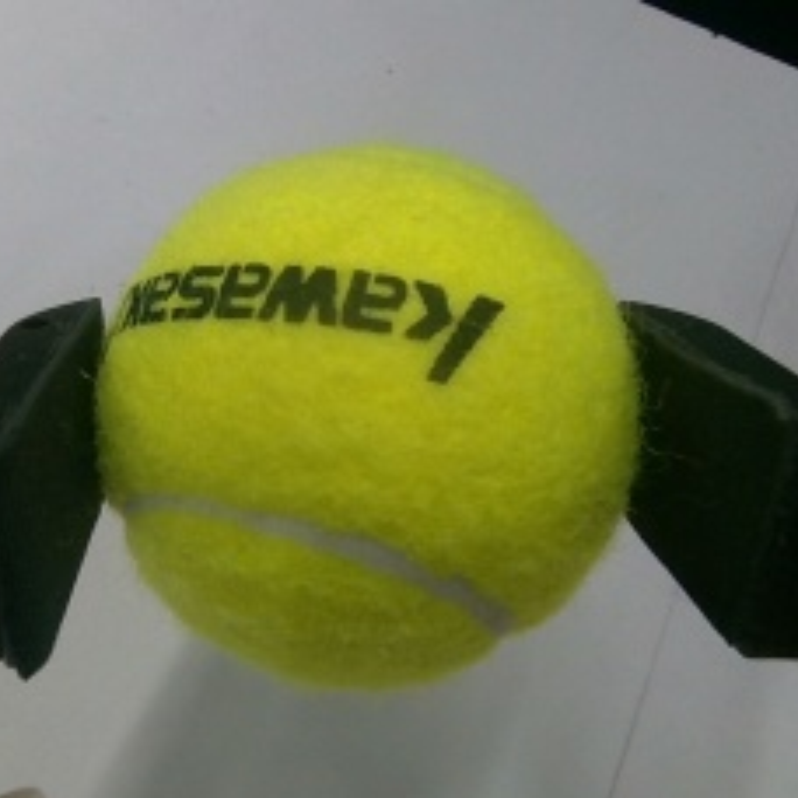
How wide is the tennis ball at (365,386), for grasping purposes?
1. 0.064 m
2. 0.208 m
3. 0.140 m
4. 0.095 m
1
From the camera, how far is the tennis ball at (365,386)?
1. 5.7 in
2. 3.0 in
2
